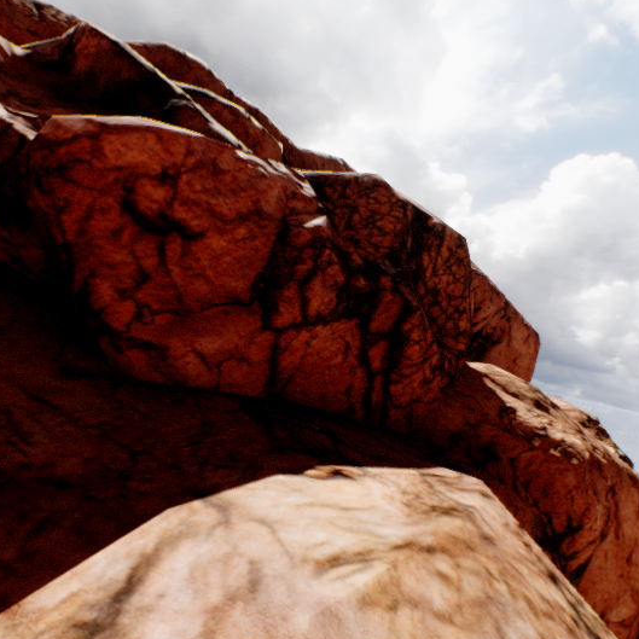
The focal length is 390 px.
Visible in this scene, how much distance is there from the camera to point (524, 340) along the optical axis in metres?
32.6

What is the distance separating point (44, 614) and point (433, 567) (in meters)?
3.48

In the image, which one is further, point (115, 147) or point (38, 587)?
point (115, 147)

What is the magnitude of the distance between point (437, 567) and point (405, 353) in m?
8.16

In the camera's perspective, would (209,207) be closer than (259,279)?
Yes

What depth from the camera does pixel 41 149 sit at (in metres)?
7.75

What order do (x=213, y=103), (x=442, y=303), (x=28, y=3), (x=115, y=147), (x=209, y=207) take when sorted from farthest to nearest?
(x=28, y=3) → (x=213, y=103) → (x=442, y=303) → (x=209, y=207) → (x=115, y=147)

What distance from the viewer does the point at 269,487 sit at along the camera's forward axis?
5084 mm

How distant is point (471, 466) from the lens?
12198 mm

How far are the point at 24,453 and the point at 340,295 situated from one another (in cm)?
741

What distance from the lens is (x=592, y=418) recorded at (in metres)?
32.4

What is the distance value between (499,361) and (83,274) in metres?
29.9

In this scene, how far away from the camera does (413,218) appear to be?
1341 cm

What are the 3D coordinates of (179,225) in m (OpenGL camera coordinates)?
(-3.17, 2.12, -8.88)

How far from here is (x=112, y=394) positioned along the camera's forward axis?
7045mm

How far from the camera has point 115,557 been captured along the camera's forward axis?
11.6 feet

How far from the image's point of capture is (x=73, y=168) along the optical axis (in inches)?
309

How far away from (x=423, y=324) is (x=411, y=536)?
8.31 meters

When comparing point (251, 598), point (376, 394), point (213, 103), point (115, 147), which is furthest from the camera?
point (213, 103)

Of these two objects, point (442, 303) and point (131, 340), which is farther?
point (442, 303)

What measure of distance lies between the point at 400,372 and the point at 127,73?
1636cm

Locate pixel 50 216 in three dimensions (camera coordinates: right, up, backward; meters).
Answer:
(-5.56, 2.10, -8.07)

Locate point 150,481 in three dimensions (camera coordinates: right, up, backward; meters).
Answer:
(-2.20, -2.11, -4.90)
